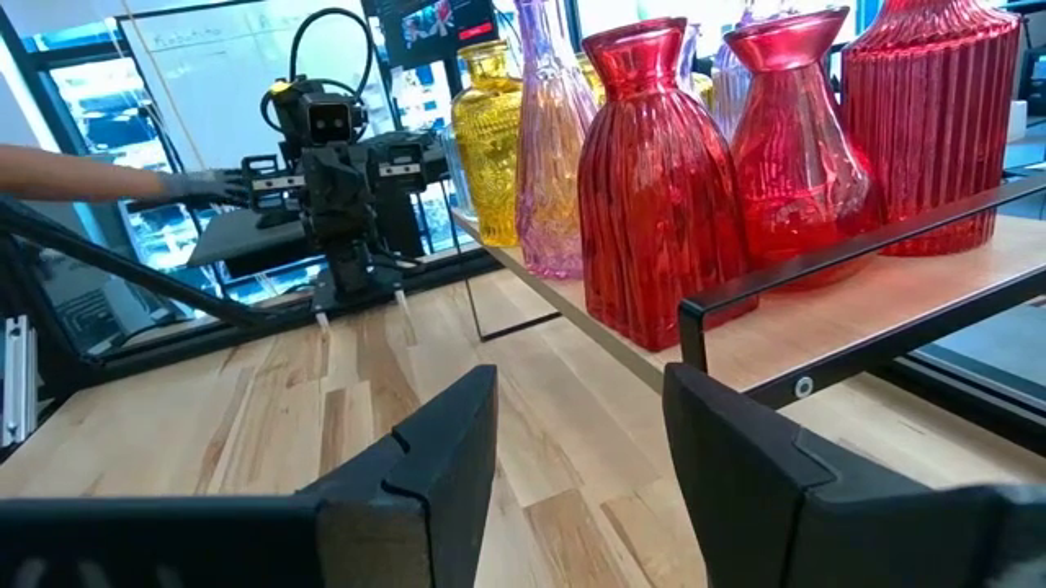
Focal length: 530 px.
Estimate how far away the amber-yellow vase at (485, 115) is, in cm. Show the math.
Physical span ≈ 13.2 cm
Edges: (482, 242), (488, 43)
Span in pixels = √((488 − 482)² + (242 − 43)²) = 199 px
Depth = focal length × physical span ÷ span in pixels = 530 × 13.2 ÷ 199 = 35.2 cm
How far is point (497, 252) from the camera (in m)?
0.363
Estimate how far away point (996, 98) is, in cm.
20.0
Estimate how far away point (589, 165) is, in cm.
19.7
